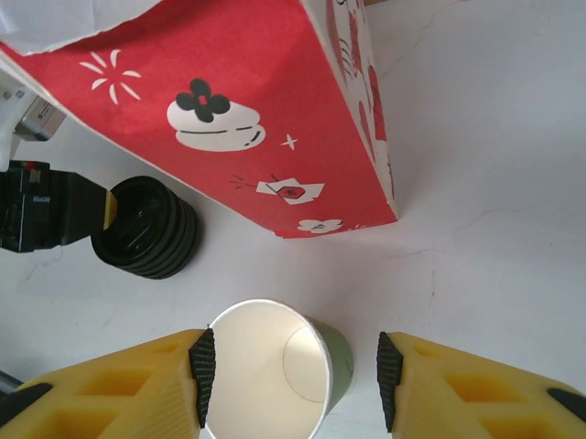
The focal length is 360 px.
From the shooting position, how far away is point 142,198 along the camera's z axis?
36.3cm

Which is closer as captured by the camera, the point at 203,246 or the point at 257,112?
the point at 257,112

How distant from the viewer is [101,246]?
0.342 m

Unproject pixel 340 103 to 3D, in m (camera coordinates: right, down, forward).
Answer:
(0.020, -0.047, 0.144)

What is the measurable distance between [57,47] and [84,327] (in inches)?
15.49

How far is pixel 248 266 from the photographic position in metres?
0.352

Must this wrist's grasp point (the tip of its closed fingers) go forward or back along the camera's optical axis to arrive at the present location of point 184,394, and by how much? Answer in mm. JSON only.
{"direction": "back", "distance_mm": 22}

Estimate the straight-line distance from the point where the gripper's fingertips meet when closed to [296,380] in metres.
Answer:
0.231

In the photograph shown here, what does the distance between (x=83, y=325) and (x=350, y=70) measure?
16.59 inches

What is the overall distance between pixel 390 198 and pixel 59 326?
1.382 feet

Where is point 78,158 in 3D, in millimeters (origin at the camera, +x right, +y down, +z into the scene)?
(-307, -88, 514)

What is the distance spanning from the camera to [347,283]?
1.013 ft

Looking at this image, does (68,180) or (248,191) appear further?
(68,180)

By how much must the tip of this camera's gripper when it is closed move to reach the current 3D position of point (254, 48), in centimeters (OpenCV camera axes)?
(-1.3, -8.8, 1.9)

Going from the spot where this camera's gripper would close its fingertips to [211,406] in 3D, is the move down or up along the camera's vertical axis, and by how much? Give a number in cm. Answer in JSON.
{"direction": "down", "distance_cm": 7.9}

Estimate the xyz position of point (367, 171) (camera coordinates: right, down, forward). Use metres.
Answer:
(0.043, -0.027, 0.203)

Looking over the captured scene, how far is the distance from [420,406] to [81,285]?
471mm

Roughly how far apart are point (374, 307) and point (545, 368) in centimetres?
11.9

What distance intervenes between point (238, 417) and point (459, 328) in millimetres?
169

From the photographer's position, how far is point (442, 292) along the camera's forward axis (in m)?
0.277

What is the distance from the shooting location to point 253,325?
0.251 meters

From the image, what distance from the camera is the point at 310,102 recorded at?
0.141 meters

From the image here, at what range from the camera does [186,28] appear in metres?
0.110

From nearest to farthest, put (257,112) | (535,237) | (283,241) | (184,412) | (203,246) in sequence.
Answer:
(184,412) < (257,112) < (535,237) < (283,241) < (203,246)

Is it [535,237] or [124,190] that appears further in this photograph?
[124,190]

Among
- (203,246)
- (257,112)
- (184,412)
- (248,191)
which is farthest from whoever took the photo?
(203,246)

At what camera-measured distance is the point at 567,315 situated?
0.242 meters
